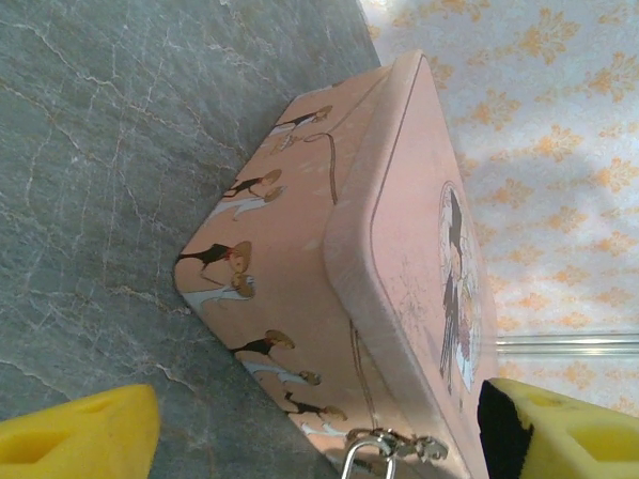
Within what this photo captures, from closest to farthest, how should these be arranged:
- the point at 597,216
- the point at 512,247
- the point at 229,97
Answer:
the point at 229,97, the point at 597,216, the point at 512,247

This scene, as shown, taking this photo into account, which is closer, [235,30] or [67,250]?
[67,250]

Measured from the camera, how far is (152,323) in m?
0.157

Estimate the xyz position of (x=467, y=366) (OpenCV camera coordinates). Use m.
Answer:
(0.083, 0.071, 0.234)

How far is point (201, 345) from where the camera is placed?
17.7 centimetres

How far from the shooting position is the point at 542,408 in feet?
0.244

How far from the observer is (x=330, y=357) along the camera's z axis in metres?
0.158

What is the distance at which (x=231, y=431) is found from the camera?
186 millimetres

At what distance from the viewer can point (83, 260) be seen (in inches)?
5.40

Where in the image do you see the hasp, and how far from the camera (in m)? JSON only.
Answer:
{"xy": [406, 447], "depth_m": 0.188}

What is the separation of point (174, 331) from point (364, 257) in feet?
0.289

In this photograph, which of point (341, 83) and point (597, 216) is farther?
point (597, 216)

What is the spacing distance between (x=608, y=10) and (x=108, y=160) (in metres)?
0.480

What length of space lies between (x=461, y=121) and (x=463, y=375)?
0.395 meters

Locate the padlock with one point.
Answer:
(347,476)

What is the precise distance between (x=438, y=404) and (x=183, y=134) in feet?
0.517

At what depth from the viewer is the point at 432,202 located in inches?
8.20

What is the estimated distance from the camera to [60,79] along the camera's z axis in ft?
0.456

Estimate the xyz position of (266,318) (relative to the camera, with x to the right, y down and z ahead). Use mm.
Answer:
(-20, 29, 155)

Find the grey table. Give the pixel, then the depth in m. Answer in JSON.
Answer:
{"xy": [86, 150], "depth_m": 0.143}
